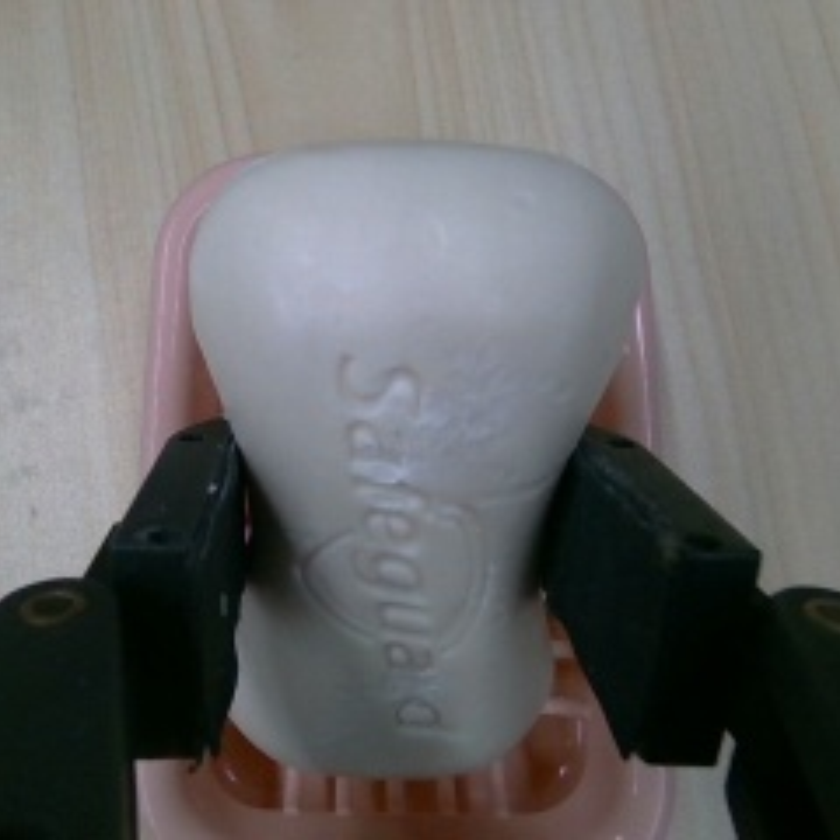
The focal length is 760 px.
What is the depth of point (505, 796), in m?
0.127
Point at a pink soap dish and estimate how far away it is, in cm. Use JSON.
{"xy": [554, 792], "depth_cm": 12.5}
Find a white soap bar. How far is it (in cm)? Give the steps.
Pixel: (418, 278)
Edge pixels: (418, 145), (418, 775)
Span in the image = 775 - 145 = 630 px
Actual span: about 6.9 cm
Depth = focal length * actual span / span in the image = 760 * 6.9 / 630 = 8.3 cm
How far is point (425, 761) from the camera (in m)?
0.082
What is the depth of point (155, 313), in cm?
12.9
